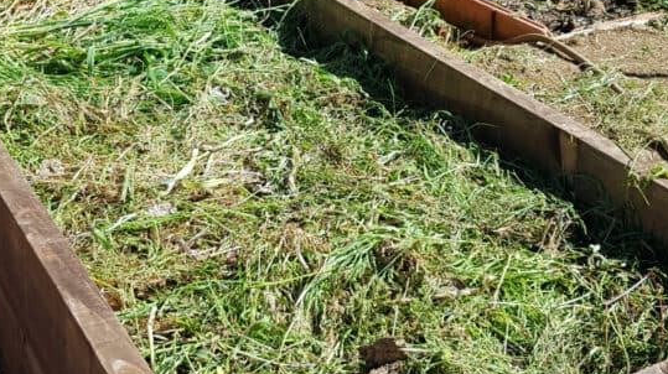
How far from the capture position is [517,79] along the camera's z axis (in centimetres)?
382

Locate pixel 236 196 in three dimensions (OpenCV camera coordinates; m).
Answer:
(-0.23, 0.02, 2.52)

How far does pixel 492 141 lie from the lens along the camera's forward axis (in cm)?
268

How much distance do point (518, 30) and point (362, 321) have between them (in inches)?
96.9

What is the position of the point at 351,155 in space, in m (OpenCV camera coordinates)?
(0.04, -0.08, 2.68)

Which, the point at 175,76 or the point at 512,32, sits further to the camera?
the point at 512,32

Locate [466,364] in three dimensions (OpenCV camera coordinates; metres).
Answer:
(0.24, 0.32, 1.92)

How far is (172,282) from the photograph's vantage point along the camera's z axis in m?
2.23

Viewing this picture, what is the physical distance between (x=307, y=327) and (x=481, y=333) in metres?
0.33

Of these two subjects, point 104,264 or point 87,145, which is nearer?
point 104,264

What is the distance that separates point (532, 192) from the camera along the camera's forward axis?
2447 millimetres

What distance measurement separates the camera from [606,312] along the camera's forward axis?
6.80 feet

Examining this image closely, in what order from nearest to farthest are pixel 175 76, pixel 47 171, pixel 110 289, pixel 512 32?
pixel 110 289
pixel 47 171
pixel 175 76
pixel 512 32

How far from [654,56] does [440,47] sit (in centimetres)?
180

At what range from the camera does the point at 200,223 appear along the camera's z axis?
7.92ft

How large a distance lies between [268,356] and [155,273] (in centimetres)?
36

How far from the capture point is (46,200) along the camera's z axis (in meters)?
2.48

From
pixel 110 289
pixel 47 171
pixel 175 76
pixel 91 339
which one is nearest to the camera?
pixel 91 339

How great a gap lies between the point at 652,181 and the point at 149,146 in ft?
4.09

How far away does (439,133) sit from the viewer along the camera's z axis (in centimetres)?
274

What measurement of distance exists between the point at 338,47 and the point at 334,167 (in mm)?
665

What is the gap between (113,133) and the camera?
2.80m

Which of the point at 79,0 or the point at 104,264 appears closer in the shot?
the point at 104,264
